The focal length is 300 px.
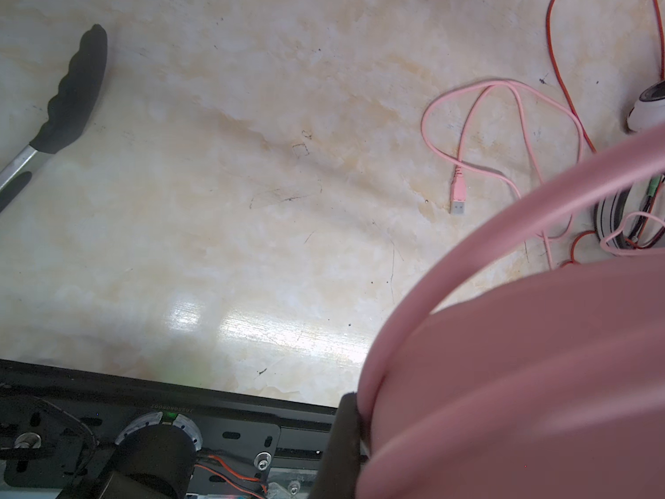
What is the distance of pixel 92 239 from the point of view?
26.5 centimetres

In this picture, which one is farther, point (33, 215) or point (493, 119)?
point (493, 119)

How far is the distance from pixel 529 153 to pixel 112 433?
49.7 centimetres

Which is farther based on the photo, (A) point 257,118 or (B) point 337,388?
(B) point 337,388

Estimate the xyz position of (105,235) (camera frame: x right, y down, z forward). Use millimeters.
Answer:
(-183, -11, 266)

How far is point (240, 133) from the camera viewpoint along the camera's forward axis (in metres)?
0.28

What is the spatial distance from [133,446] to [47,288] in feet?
0.44

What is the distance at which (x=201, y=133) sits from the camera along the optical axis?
270 millimetres

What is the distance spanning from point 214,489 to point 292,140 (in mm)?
313

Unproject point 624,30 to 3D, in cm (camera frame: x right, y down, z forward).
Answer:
(39.2, -27.4, 34.8)

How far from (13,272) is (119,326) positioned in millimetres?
79

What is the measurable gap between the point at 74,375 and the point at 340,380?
230mm

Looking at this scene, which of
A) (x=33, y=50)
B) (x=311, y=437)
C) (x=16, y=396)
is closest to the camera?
(x=33, y=50)

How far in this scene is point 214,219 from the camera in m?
0.28

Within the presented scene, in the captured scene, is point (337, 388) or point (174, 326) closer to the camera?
point (174, 326)

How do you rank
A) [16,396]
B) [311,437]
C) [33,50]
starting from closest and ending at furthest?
[33,50] < [16,396] < [311,437]

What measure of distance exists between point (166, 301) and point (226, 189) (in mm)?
106

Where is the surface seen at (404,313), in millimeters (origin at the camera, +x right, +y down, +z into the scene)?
(17, 14, 69)

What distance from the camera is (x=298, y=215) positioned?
29.4 cm

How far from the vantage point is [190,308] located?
0.29 meters

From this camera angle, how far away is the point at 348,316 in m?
0.32

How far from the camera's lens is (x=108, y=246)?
0.877ft

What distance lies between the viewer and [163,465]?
24.0cm
